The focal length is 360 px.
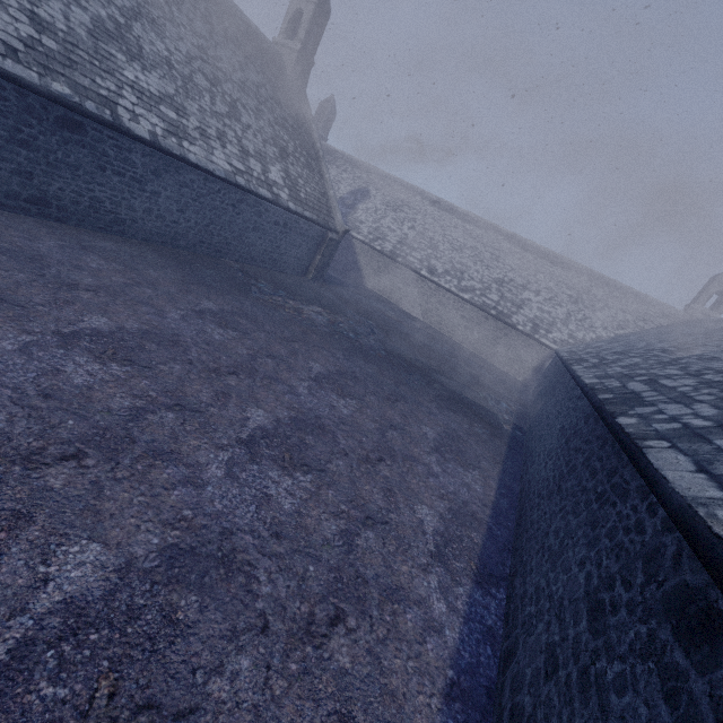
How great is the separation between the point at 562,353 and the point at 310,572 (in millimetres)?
18644

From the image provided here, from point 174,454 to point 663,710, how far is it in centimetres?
495

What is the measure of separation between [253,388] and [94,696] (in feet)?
16.0

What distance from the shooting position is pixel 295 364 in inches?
351

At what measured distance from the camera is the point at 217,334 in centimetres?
826

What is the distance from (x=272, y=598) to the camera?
3650 millimetres

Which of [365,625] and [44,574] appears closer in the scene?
[44,574]

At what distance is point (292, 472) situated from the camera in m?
5.42

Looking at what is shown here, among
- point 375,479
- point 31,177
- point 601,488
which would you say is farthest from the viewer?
point 31,177

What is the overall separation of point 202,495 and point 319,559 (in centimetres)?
159

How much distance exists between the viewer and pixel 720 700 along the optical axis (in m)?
1.89

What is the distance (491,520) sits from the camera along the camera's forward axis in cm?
699

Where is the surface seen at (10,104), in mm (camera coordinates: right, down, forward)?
(-7459, -5465, 7688)

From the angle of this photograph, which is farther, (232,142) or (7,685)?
(232,142)

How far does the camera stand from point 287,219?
16.1 m

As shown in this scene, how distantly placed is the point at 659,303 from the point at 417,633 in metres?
30.8

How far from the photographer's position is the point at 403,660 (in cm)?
374

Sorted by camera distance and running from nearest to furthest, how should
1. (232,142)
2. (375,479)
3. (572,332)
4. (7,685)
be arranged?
(7,685)
(375,479)
(232,142)
(572,332)

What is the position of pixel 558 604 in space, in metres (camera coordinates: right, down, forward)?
(2.12, 2.62, 3.89)

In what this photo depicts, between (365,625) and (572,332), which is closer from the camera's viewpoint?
(365,625)

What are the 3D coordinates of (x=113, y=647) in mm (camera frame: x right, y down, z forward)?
(-1882, 2174, 2744)

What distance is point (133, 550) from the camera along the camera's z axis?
341 cm

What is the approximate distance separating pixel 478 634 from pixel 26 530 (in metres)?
4.95
